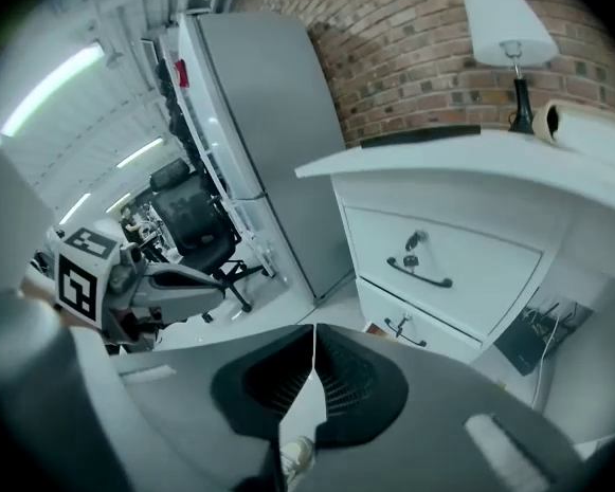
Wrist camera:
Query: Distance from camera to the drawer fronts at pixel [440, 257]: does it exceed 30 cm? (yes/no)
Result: no
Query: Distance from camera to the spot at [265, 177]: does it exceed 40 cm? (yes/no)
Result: yes
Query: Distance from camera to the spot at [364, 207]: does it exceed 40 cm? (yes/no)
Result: no
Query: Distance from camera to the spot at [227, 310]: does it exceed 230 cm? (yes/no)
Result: no
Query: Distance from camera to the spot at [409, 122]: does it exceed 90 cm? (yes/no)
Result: no
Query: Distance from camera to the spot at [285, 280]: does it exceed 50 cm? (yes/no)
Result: yes
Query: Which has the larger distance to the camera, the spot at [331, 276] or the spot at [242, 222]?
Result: the spot at [242, 222]
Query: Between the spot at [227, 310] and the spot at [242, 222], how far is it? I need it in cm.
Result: 71.5 cm
